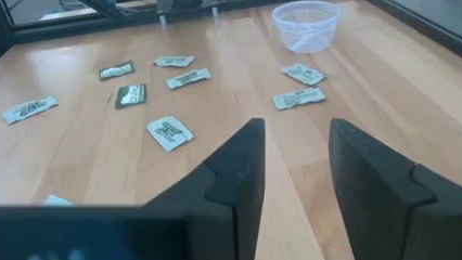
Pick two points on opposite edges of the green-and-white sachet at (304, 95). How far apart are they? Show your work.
Physical size ≈ 6.0 cm
Endpoints: (274, 103), (321, 92)
Size in pixels = √((321 − 274)² + (103 − 92)²) = 48 px
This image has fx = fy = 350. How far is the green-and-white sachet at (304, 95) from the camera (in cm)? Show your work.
Distance = focal length × physical size / size in pixels = 350 × 6.0 / 48 = 43.8 cm
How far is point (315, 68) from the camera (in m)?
0.496
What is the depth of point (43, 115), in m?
0.450
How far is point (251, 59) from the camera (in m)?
0.539
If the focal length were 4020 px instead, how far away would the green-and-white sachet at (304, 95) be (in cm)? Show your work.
Distance = focal length × physical size / size in pixels = 4020 × 6.0 / 48 = 502.5 cm
